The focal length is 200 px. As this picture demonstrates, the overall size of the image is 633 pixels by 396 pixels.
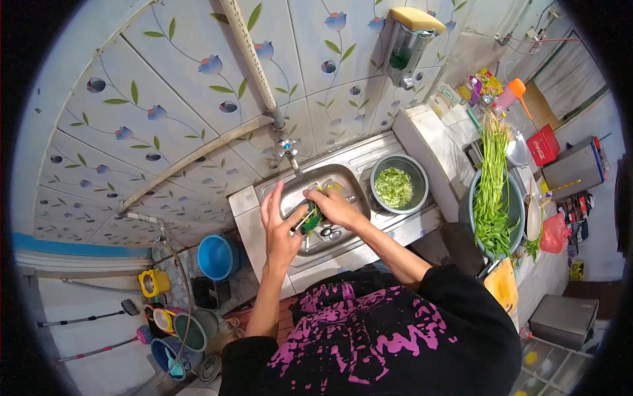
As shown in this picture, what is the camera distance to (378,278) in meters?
0.52

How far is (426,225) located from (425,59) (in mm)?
636

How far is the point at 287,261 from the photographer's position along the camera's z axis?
1.344ft

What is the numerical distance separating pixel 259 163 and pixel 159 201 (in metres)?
0.42

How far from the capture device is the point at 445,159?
645 millimetres

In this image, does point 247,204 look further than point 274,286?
Yes

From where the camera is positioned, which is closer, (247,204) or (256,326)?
(256,326)

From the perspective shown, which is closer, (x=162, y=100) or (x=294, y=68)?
(x=162, y=100)

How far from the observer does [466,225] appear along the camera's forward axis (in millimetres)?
605

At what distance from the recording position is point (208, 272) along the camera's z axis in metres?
1.26

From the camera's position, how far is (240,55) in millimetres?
259

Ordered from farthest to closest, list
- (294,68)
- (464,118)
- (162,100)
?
(464,118) → (294,68) → (162,100)

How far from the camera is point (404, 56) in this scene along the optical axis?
1.078 ft

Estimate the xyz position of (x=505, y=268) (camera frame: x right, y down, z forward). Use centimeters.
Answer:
(74.6, 25.3, 53.6)

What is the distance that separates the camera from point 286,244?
40.4 cm

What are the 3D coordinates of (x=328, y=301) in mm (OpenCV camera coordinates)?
(16, 227, 445)

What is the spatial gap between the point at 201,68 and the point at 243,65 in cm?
7.8

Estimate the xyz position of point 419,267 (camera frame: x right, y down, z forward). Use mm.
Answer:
(192, 122, 355)

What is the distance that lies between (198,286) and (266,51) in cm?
155.9

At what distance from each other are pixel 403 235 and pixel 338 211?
50.5 centimetres

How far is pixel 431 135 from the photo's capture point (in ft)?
2.19

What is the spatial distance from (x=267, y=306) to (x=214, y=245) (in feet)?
3.76

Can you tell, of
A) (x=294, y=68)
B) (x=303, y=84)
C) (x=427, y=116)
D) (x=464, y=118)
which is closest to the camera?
(x=294, y=68)
